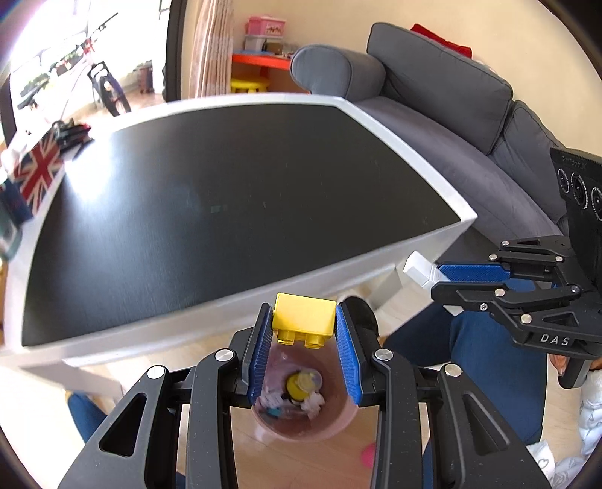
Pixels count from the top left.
the depth at the spot at pixel x=124, y=139 (centimeters)? around 29.6 centimeters
how far the spot at pixel x=307, y=252 from the spot at pixel x=124, y=139
Report lengths in centimeters. around 40.8 centimeters
Let me know the depth of the spot at pixel x=172, y=380. Report lengths in centimeters. around 6.6 centimeters
Quick one: depth of the spot at pixel x=391, y=395 (centimeters)? around 5.7 centimeters
